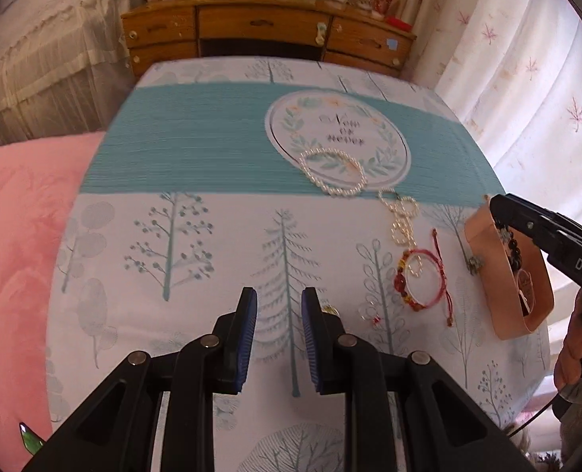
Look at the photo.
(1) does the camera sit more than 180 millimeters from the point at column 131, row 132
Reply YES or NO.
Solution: YES
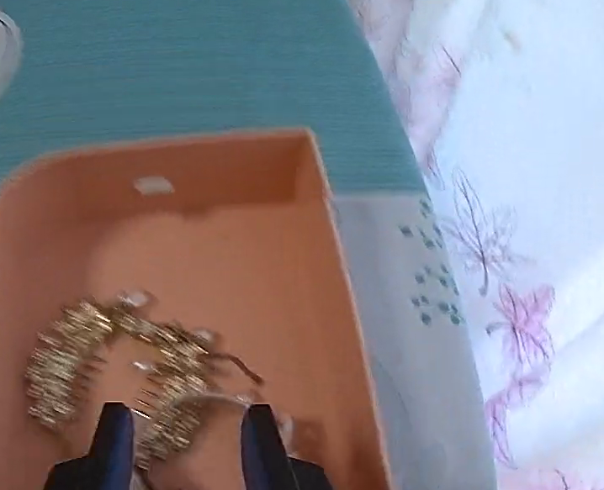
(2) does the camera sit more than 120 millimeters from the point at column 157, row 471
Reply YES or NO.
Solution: YES
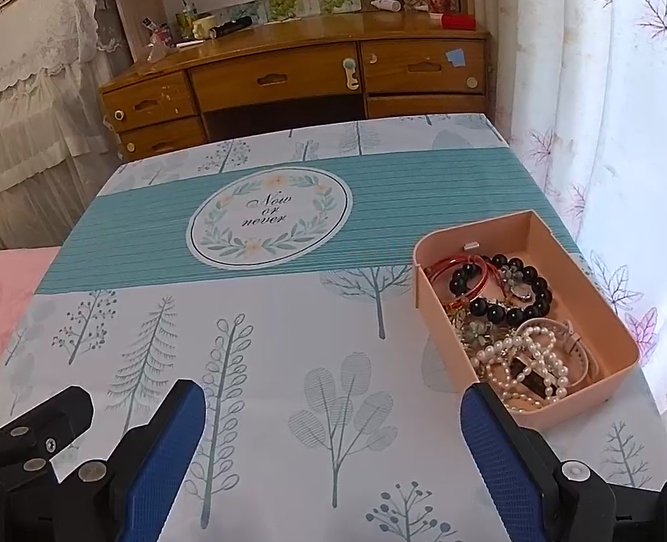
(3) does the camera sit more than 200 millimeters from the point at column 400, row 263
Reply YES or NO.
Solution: YES
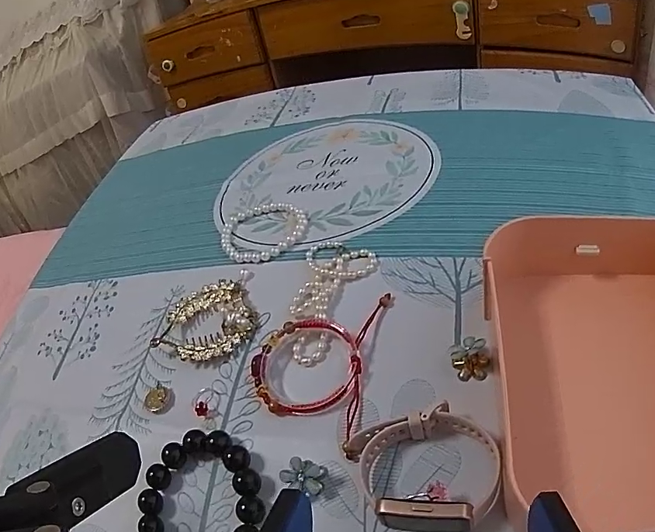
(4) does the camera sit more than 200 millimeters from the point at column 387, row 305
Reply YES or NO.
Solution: YES
